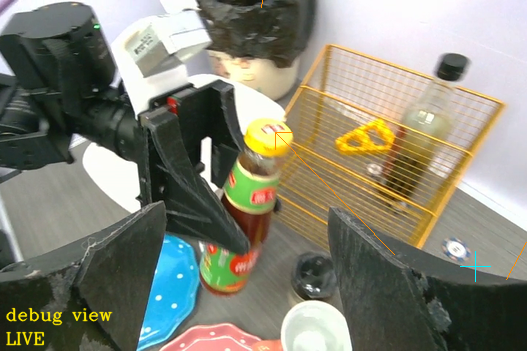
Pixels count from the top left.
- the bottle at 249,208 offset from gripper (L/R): Right 0.2 cm
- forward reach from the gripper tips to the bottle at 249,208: 5.2 cm
